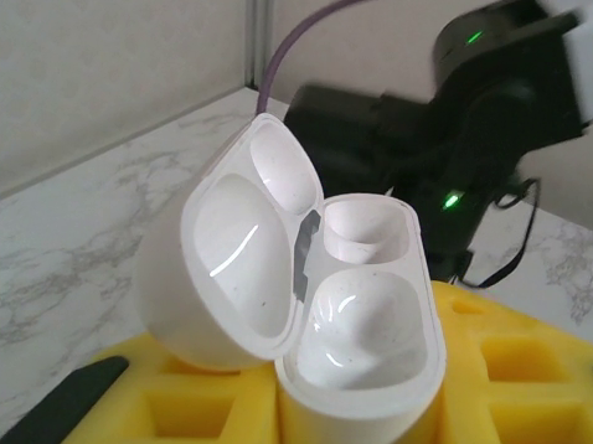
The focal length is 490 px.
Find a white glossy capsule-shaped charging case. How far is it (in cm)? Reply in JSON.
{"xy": [257, 272], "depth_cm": 6.4}
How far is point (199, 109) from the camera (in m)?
0.767
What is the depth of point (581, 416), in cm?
5.3
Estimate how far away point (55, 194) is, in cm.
55.8
